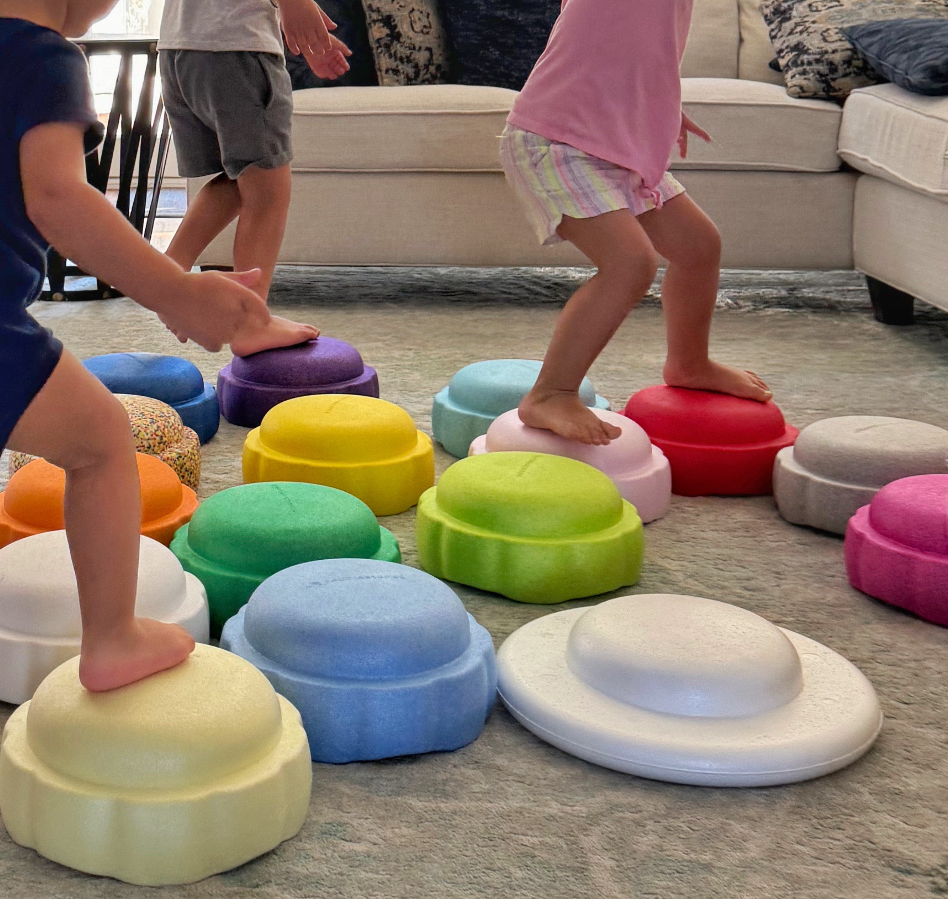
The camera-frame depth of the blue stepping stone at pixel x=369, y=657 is 1.9 metres.
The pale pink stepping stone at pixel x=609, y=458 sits 2.5 metres from the camera.
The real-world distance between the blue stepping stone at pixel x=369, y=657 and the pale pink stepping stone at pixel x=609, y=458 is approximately 0.7 metres.
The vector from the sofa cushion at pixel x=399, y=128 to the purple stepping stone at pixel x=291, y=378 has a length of 1.1 metres.
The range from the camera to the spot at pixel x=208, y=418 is 2.8 metres.
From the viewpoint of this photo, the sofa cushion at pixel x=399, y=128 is 3.8 metres away.
